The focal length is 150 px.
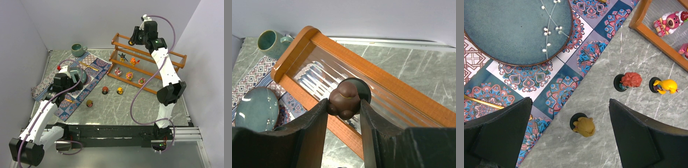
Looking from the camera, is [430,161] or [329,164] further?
[329,164]

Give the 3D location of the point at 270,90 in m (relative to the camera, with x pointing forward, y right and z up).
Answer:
(0.573, -0.286, -0.025)

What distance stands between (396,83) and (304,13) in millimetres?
419

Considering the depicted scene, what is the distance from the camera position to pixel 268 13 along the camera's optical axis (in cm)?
51.2

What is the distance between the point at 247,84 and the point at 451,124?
0.740 m

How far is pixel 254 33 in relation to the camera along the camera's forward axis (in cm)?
68.1

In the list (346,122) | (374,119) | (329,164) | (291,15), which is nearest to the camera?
(374,119)

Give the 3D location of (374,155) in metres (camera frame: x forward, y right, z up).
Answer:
(0.060, 0.013, -0.030)

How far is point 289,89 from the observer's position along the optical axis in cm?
22.3

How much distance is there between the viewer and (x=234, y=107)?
0.640 meters

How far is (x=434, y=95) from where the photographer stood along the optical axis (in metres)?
0.419

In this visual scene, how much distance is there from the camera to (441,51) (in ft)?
1.452

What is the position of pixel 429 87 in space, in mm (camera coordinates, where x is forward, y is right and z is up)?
(428, 261, -10)

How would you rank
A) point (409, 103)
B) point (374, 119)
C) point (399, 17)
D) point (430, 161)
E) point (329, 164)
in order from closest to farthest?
point (430, 161), point (374, 119), point (409, 103), point (399, 17), point (329, 164)

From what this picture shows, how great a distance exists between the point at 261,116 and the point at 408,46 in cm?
61.1

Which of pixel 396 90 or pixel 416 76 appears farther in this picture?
pixel 416 76

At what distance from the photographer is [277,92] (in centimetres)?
58.9

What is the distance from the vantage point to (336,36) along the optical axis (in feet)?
1.907

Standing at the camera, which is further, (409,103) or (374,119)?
(409,103)

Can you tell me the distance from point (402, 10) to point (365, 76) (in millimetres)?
285

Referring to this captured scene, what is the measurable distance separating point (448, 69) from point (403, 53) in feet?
0.464

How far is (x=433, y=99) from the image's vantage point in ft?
1.369

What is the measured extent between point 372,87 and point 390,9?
0.290 meters
